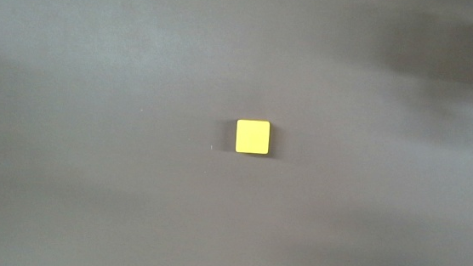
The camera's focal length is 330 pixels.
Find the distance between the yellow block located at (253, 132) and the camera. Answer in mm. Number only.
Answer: 504
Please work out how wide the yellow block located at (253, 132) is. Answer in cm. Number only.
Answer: 4.9
